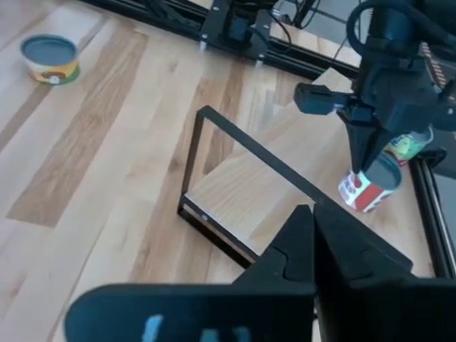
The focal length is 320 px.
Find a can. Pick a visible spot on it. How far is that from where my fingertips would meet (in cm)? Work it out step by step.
Where the fingertips would meet: pixel (307, 219), depth ≈ 10.9 cm
Can: pixel (50, 53), depth ≈ 42.7 cm
Ahead = object depth − fingertip depth = 42.7 − 10.9 = 31.8 cm
Right of the fingertips ≈ -31.7 cm
Down from the fingertips ≈ -17.0 cm
Straight-line distance = √(ahead² + right² + down²) = √(31.8² + (-31.7)² + (-17.0)²) = 48.0 cm
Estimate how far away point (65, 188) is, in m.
0.362
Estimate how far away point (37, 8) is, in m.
0.511
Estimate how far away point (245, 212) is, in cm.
36.9
